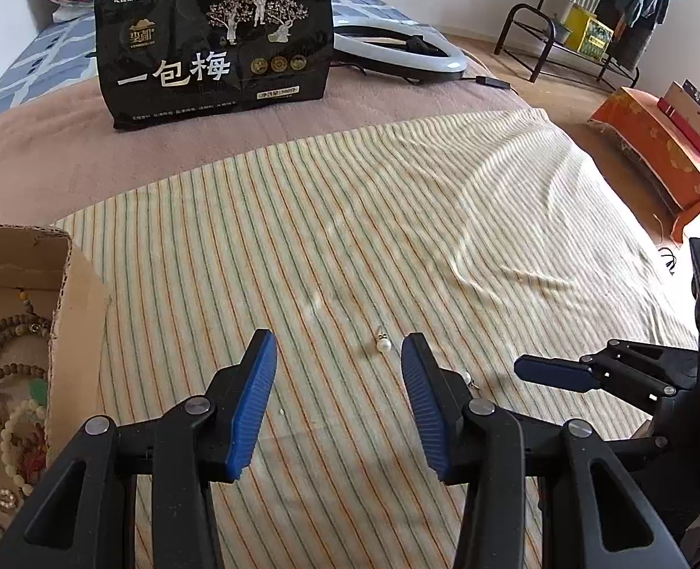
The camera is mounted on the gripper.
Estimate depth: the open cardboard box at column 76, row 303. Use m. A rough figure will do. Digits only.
0.13
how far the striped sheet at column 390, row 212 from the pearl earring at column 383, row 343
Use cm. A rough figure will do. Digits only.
11
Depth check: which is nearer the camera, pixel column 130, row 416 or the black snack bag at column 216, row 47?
pixel column 130, row 416
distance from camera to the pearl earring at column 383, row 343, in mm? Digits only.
205
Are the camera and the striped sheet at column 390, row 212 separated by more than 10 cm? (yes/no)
yes
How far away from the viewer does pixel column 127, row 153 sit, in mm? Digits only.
252
